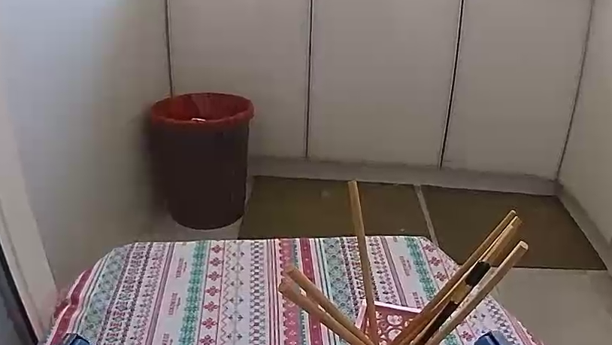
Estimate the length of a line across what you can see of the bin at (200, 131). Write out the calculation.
Physical size ≈ 37.5 cm
Edges: (201, 93), (201, 228)
Size in pixels = 228 - 93 = 135 px
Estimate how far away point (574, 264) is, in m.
1.075
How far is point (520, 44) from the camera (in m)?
1.127
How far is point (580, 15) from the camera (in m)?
1.049
